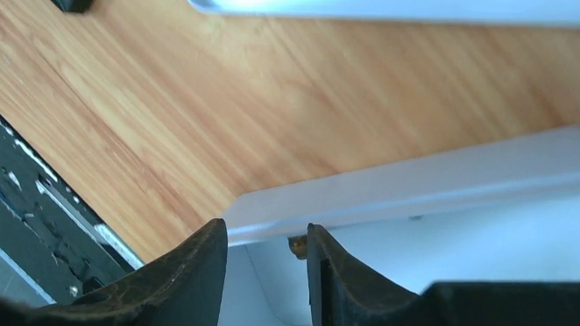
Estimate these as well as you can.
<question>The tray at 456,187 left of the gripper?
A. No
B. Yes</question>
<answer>A</answer>
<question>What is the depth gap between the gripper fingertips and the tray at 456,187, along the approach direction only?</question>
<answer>0.7 centimeters.</answer>
